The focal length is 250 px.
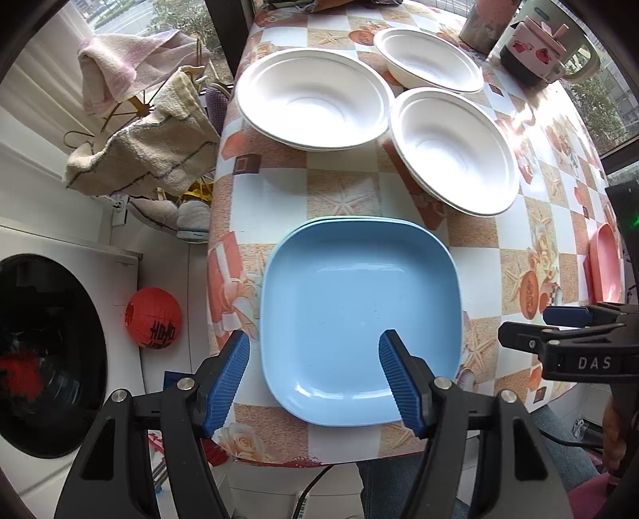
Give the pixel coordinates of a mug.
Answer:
(547, 14)

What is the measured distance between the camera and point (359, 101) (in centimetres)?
18.1

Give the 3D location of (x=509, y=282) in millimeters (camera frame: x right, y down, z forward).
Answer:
(184, 10, 177)

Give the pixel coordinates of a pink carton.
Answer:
(537,44)

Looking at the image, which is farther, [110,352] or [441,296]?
[110,352]

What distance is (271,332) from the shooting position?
15.7 centimetres

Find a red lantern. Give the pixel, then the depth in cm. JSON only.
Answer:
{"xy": [154, 317], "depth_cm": 53.3}

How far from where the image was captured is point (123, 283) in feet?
1.885

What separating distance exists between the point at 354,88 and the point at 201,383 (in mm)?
241

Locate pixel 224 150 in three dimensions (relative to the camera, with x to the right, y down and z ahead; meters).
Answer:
(-0.080, -0.109, 0.191)

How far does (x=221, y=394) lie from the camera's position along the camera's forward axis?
0.075 m

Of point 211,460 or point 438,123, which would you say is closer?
point 438,123

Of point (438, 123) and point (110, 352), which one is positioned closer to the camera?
point (438, 123)

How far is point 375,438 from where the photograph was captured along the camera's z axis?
0.539ft

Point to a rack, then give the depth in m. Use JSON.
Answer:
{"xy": [142, 108], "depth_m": 0.289}

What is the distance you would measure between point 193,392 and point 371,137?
0.173 m

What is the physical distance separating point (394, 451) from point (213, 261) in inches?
8.74

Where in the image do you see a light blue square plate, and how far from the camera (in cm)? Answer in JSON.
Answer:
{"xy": [360, 296], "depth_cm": 17.3}

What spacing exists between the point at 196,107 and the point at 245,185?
0.198m

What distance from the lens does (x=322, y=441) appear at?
164 millimetres

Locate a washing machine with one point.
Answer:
(48, 359)

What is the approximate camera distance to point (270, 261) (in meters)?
0.151

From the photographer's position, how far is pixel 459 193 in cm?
18.5
